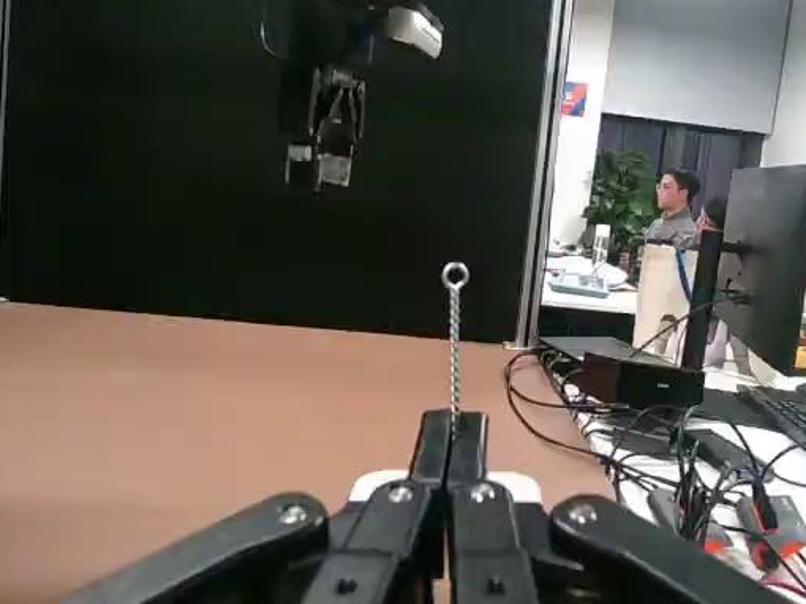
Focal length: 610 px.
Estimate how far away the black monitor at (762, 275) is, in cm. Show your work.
True span ≈ 31.4 cm
Endpoints: (752, 349), (779, 166)
Span in pixels = √((779 - 752)² + (349 - 166)²) = 185 px
Depth = focal length · true span / span in pixels = 610 · 31.4 / 185 = 103.5 cm
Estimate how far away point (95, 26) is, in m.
1.246
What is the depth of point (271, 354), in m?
1.133
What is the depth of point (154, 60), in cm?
126.3
